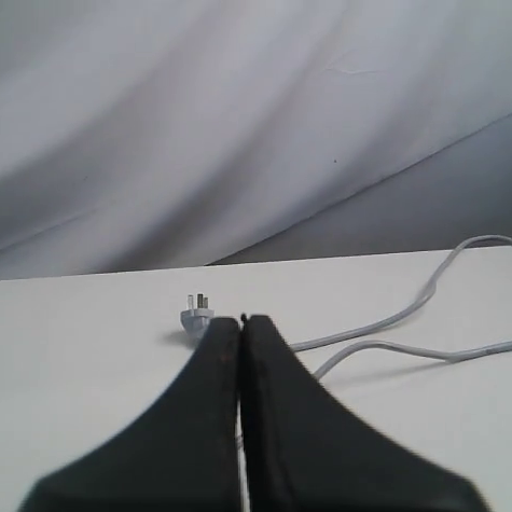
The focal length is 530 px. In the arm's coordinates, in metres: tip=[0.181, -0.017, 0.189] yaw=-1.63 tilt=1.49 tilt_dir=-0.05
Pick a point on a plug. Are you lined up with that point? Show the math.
Plug: pixel (196, 316)
Where the gripper would land if lowered straight down: below the picture
Error right in the picture ~ -0.055 m
Error up in the picture ~ 0.351 m
Picture right, in the arm's axes = (cos(yaw), sin(yaw)) = (cos(-1.63), sin(-1.63)) = (-0.059, -0.998)
Picture up, in the arm's axes = (-sin(yaw), cos(yaw)) = (0.998, -0.059)
Move = error right * picture right + error up * picture up = -0.055 * (-0.059, -0.998) + 0.351 * (0.998, -0.059) = (0.354, 0.034) m
Target = tip + move = (0.181, -0.017) + (0.354, 0.034) = (0.535, 0.017) m
Distance to move = sqrt(0.354**2 + 0.034**2) = 0.356 m
Lined up (within 0.02 m)? 0.356 >= 0.02, so no
